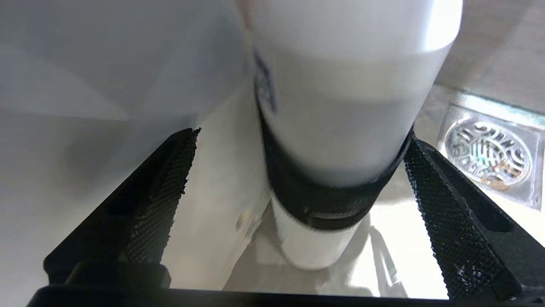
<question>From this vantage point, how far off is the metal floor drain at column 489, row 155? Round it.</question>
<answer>27cm</answer>
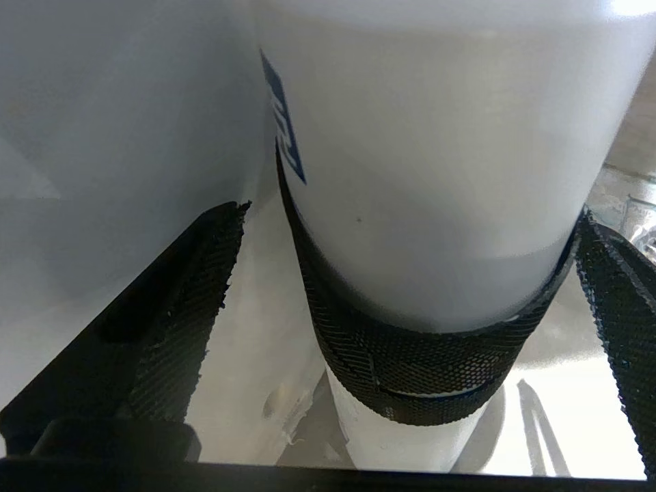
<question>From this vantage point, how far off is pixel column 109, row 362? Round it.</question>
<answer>8cm</answer>
